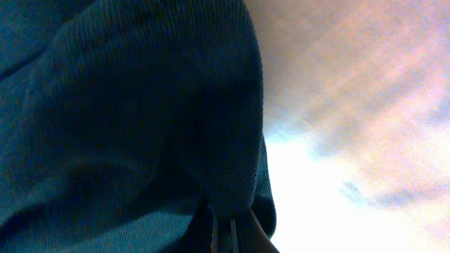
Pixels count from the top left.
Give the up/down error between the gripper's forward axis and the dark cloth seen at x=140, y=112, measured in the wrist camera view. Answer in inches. 1.5in up
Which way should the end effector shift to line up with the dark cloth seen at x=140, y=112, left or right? Left
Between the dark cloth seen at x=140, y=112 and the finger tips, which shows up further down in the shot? The finger tips
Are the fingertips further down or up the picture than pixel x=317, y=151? Down
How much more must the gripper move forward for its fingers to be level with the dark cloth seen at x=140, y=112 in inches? Around 0.5in
